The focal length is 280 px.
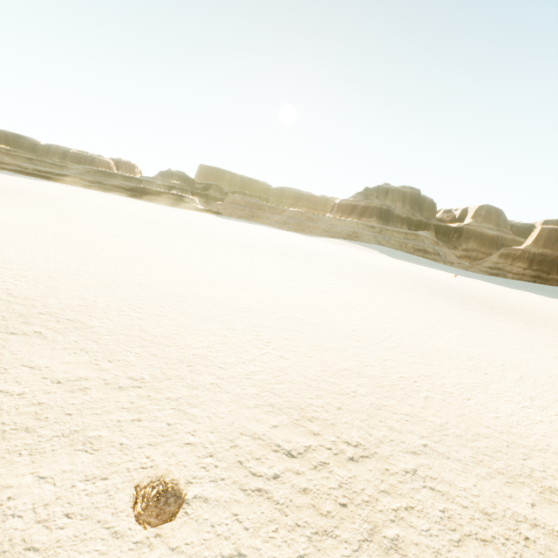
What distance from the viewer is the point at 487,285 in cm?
4372

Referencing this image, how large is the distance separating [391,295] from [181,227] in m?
24.6

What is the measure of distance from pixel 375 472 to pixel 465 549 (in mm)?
1102

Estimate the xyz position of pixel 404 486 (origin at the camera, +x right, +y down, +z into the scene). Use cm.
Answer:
(168, 277, 372)

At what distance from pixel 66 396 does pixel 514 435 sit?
25.9 feet

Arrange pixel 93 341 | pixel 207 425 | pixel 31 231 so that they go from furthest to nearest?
pixel 31 231 → pixel 93 341 → pixel 207 425

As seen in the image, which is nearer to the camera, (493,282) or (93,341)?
(93,341)

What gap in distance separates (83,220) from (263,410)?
24075mm

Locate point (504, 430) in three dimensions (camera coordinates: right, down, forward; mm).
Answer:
(4452, 2988, 5512)

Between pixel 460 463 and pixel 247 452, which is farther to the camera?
pixel 460 463

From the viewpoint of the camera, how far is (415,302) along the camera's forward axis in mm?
17047

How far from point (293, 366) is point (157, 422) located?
122 inches

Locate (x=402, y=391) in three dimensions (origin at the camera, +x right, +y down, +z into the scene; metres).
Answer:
(2.72, 2.49, 6.15)

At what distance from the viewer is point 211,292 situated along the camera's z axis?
10.4 meters

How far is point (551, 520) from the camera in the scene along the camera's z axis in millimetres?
3676

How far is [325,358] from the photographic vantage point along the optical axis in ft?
22.9

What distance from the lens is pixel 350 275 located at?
22328mm

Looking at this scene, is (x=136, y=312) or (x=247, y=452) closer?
(x=247, y=452)

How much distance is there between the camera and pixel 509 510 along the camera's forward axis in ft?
12.1

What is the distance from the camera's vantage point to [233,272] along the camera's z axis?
1459 cm

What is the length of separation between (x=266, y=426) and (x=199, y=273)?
31.6 feet

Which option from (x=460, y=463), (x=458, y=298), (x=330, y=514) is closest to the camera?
(x=330, y=514)

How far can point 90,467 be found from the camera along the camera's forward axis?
10.2 feet
